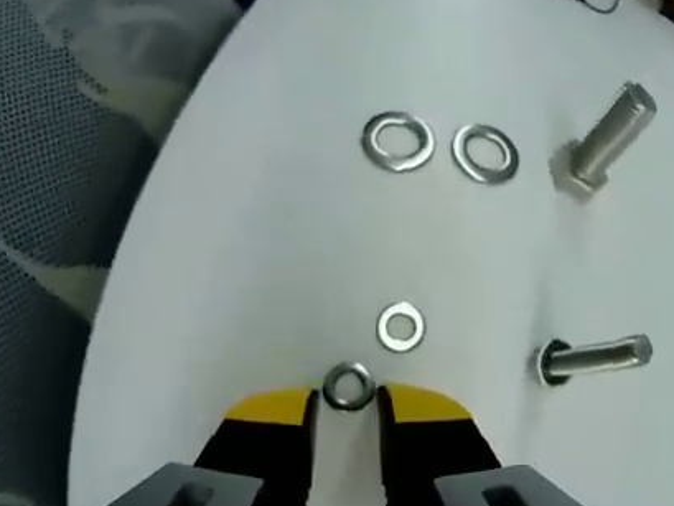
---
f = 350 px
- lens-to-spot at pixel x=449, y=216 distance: 14.9 centimeters
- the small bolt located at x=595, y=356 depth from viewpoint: 8.6 centimeters
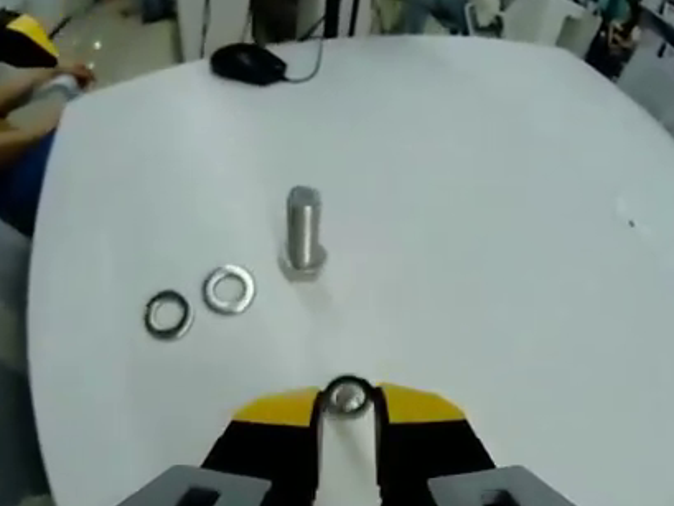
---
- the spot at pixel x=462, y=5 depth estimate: 159.2 centimeters
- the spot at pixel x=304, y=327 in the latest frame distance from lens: 21.6 centimeters
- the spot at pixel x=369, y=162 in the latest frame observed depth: 31.4 centimeters
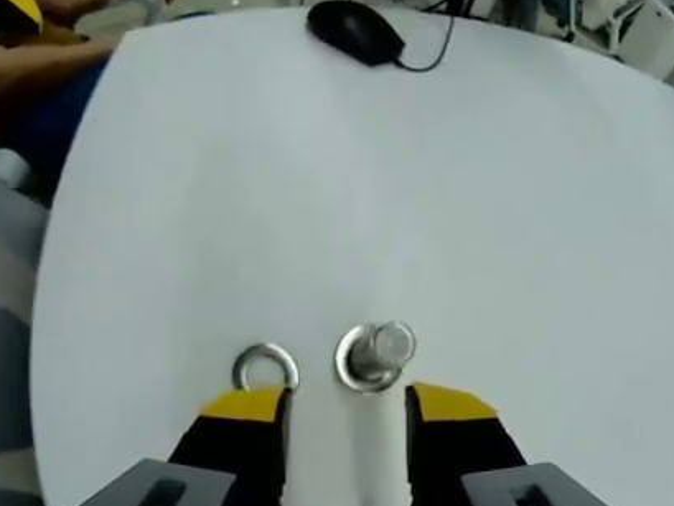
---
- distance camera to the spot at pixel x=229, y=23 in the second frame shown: 162.8 centimeters
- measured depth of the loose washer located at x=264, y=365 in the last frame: 18.3 centimeters
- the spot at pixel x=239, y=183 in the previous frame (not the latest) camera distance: 28.4 centimeters
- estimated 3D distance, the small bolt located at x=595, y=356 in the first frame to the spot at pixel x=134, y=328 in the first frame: 18.1 centimeters
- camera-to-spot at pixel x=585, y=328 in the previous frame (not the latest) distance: 22.8 centimeters
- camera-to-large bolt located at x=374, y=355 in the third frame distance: 12.6 centimeters
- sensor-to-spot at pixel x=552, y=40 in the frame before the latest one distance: 239.9 centimeters
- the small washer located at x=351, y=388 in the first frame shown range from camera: 12.7 centimeters
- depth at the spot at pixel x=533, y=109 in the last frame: 29.6 centimeters
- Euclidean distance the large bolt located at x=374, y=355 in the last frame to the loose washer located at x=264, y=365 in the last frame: 8.2 centimeters
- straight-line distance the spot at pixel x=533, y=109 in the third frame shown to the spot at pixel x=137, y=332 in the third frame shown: 39.2 centimeters
